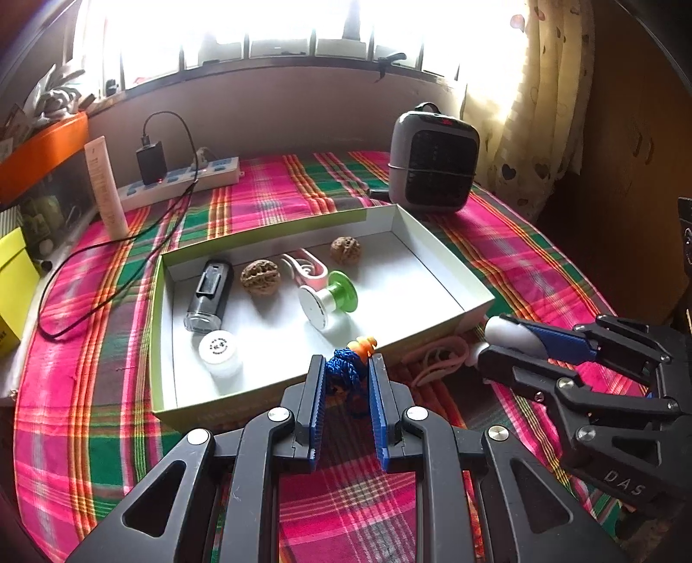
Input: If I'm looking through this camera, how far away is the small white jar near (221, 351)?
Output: That's 6.0 in.
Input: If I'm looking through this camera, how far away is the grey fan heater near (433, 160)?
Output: That's 10.9 in.
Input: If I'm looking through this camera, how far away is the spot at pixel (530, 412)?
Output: That's 6.0 in.
